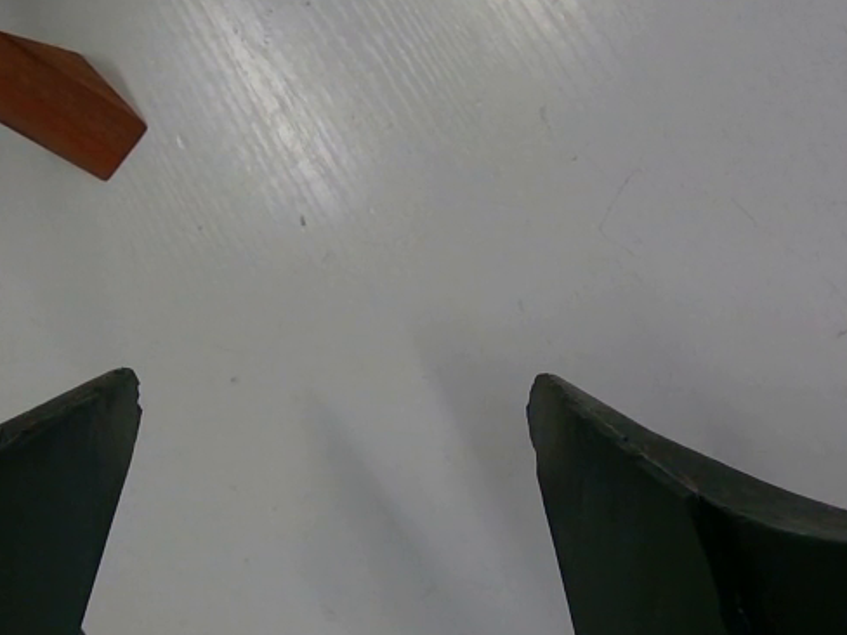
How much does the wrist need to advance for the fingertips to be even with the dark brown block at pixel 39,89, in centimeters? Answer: 12.7
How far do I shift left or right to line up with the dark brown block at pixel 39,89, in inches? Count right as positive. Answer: -4.2
